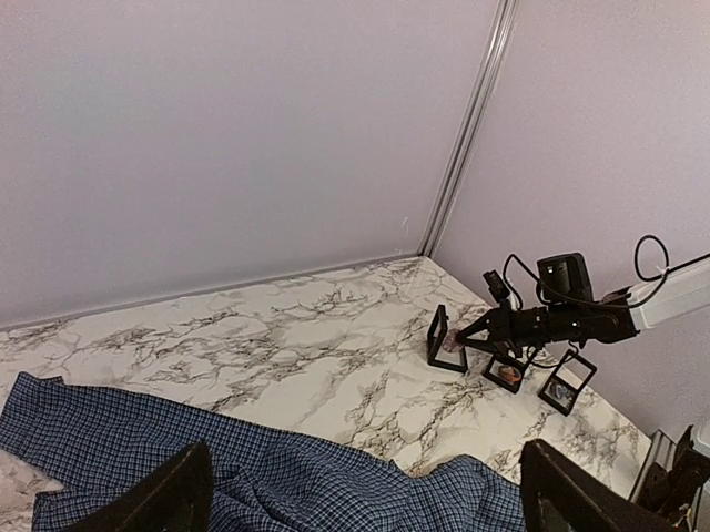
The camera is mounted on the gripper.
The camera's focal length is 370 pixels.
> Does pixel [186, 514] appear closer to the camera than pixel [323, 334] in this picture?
Yes
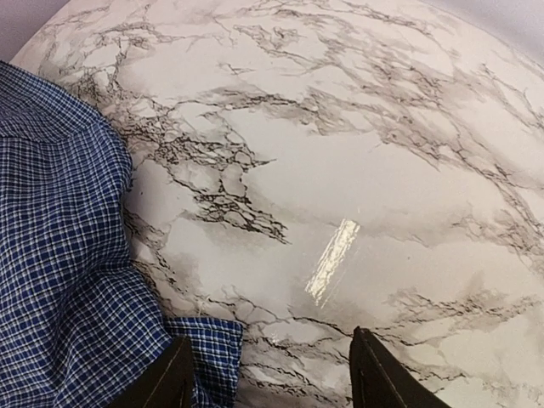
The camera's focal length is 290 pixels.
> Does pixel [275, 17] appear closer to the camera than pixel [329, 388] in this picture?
No
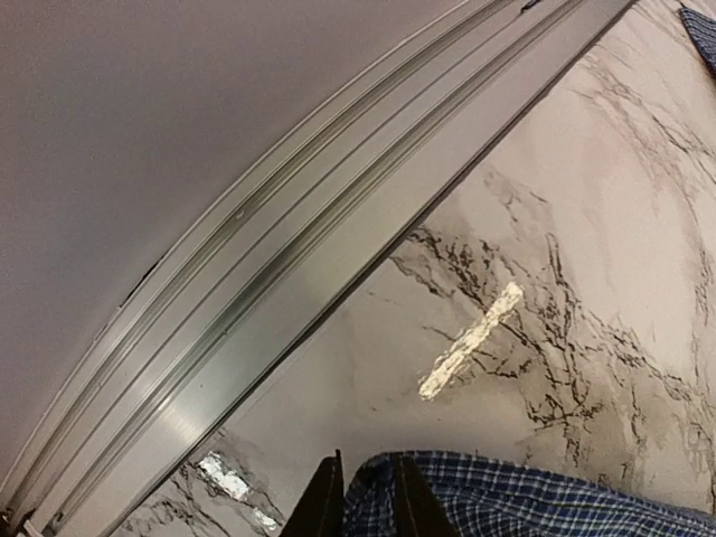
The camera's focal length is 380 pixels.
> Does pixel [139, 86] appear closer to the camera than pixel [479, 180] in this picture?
Yes
